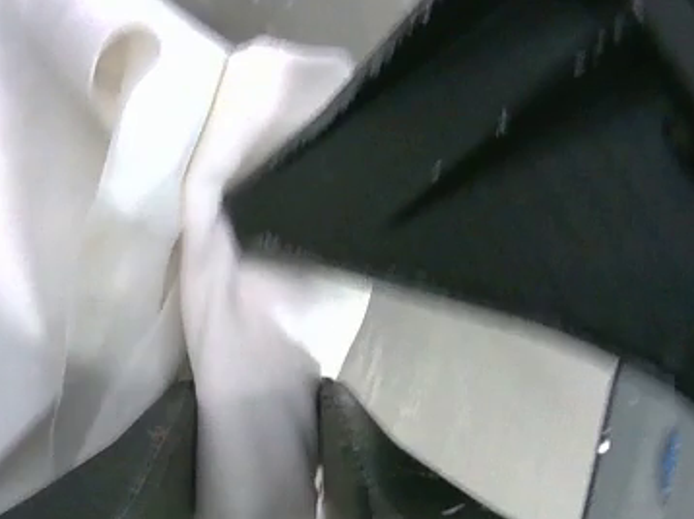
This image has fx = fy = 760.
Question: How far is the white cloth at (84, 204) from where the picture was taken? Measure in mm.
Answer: Around 129 mm

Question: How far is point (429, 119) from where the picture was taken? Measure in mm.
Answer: Around 125 mm

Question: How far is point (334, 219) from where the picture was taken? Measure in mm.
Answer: Around 132 mm

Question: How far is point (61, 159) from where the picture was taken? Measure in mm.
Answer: Around 126 mm

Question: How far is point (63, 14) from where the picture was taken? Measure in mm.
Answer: Around 121 mm

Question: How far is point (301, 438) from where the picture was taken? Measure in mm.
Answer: Around 142 mm

